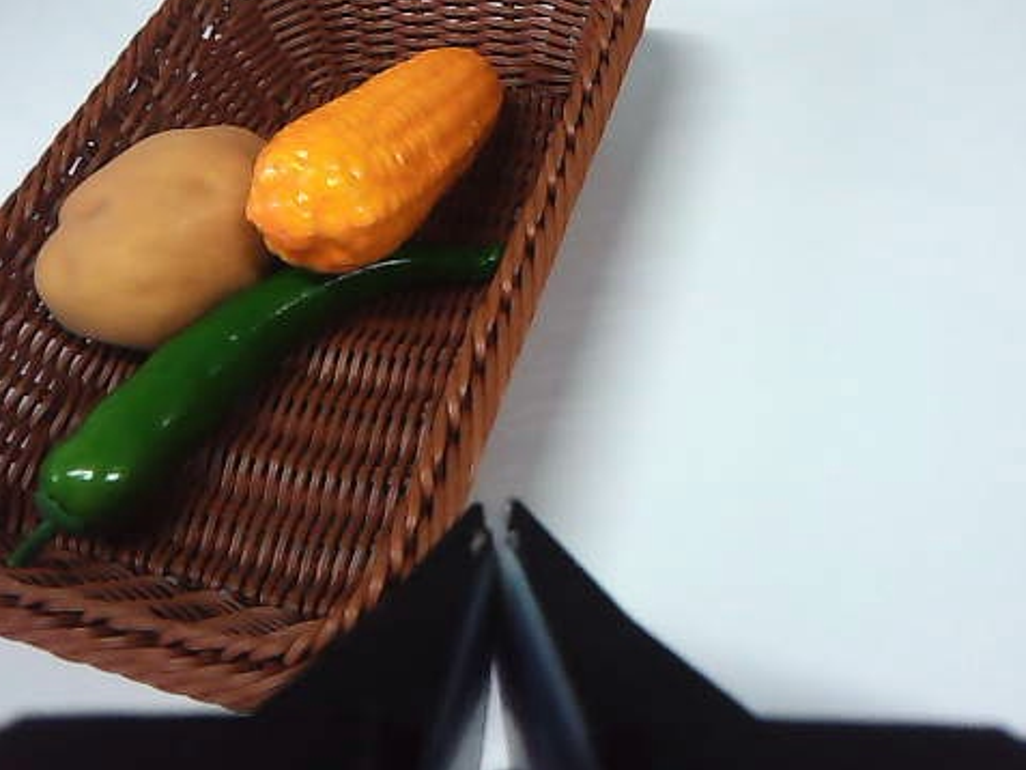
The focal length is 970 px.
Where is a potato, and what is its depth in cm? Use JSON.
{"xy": [151, 241], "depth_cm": 29.8}
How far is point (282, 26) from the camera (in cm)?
41.6
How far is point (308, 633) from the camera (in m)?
0.21
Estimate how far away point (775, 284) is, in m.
0.33
